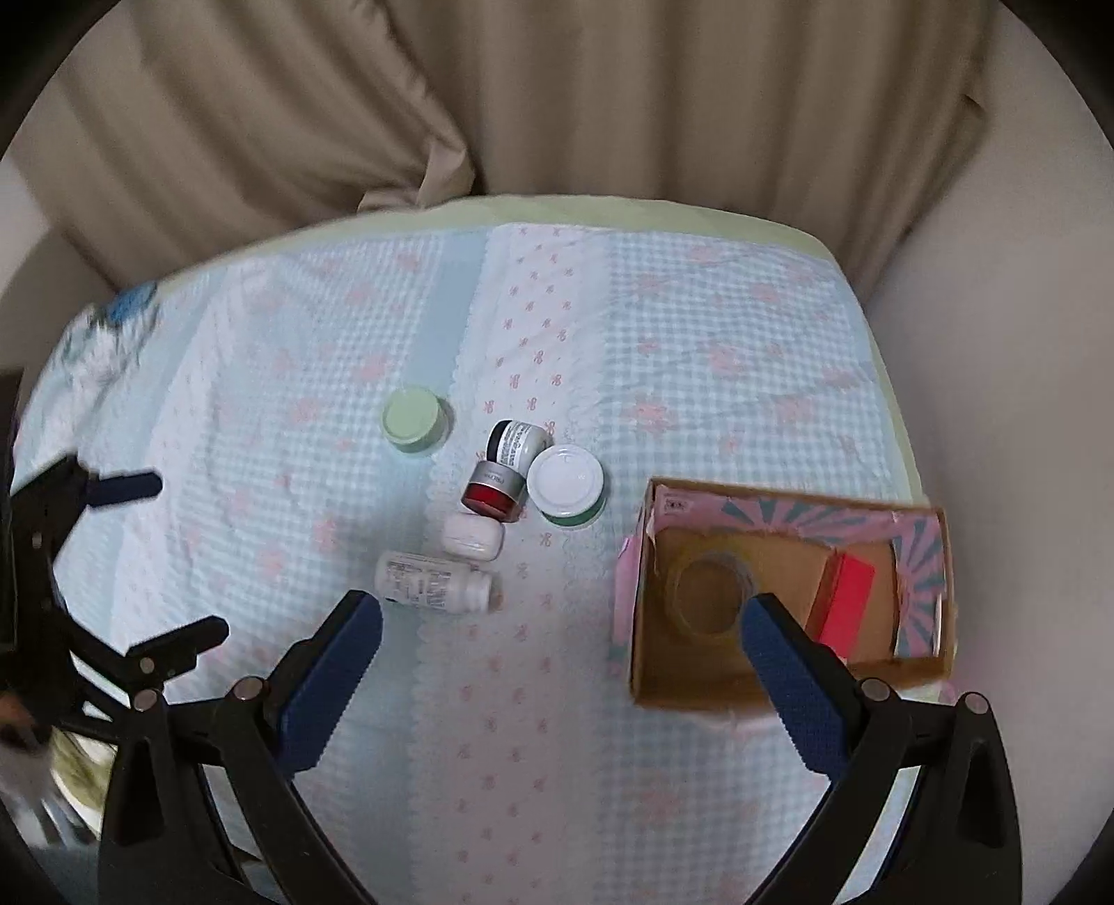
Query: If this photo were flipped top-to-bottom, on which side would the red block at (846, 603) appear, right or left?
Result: right
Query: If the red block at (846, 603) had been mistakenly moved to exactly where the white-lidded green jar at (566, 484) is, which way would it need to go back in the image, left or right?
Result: right
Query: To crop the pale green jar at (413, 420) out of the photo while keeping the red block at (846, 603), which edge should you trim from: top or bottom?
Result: top
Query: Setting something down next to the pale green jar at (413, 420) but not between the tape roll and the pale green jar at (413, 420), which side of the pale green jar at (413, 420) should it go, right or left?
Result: left
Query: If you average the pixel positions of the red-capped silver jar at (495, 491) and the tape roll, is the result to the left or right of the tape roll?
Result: left
